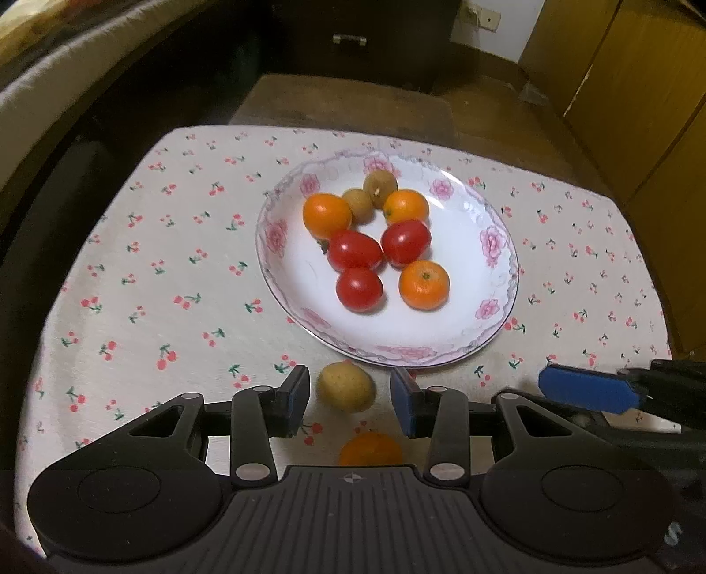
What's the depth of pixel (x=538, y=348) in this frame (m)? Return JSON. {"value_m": 0.229}
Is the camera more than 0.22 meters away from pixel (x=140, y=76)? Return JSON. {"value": true}
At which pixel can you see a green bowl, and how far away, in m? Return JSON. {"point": null, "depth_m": null}
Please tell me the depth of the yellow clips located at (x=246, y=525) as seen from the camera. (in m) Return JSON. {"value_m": null}
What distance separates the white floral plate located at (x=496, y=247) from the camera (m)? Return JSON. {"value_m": 0.237}
